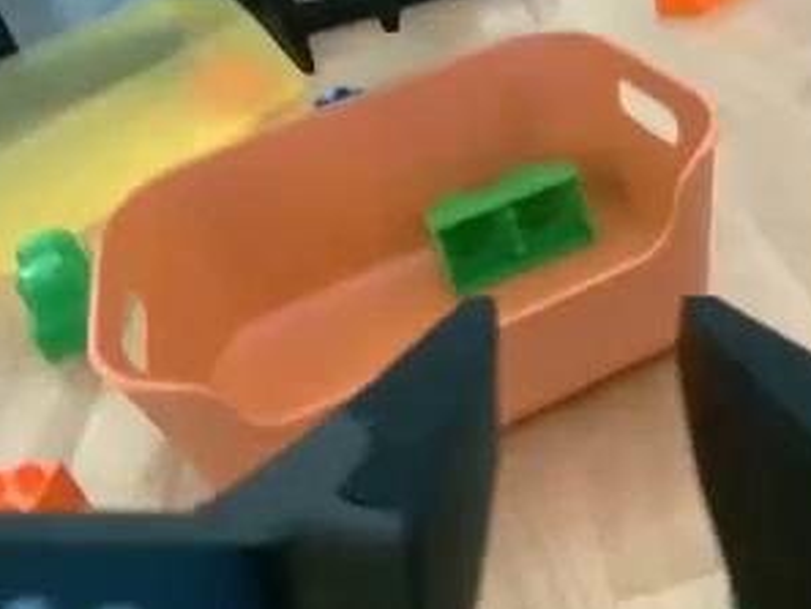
Operator: will need to grip the green block located at (x=503, y=228), how wide is it
I need it in m. Number only.
Robot: 0.037
Operator: How long is it, the green block located at (x=503, y=228)? I need it in m. Number only.
Robot: 0.062
Operator: what depth is the green block located at (x=503, y=228) at
I need it in m. Number only.
Robot: 0.352
